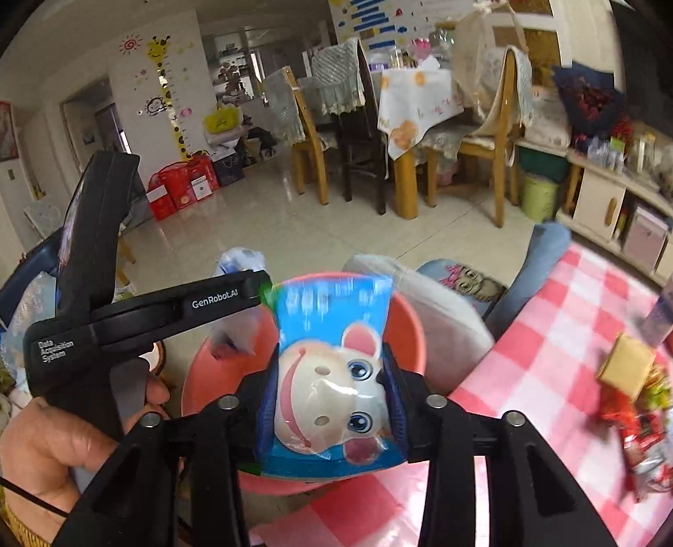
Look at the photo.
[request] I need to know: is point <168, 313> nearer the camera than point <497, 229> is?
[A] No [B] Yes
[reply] [B] Yes
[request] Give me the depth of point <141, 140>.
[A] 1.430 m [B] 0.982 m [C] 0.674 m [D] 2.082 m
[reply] [D] 2.082 m
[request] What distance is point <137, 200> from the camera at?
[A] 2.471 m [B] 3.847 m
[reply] [A] 2.471 m
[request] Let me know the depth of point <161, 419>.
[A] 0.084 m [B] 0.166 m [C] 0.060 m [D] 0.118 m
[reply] [C] 0.060 m
